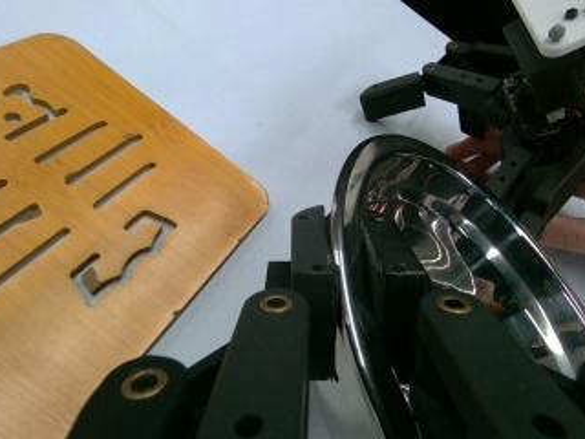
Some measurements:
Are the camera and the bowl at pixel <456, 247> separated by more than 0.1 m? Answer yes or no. Yes.
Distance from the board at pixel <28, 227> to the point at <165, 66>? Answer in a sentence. distance from the point at <165, 66> to the board at pixel <28, 227> is roughly 0.119 m
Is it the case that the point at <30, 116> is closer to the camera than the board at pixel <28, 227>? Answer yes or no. No.
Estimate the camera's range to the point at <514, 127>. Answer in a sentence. The camera's distance to the point at <514, 127> comes out to 0.200 m.
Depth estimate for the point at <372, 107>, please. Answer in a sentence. The camera sees the point at <372, 107> at a depth of 0.259 m.
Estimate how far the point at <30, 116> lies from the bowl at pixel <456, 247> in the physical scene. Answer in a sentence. From the bowl at pixel <456, 247> to the point at <30, 116> it is 0.194 m.
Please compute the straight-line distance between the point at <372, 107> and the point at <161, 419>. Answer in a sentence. The distance of the point at <372, 107> from the point at <161, 419> is about 0.240 m.
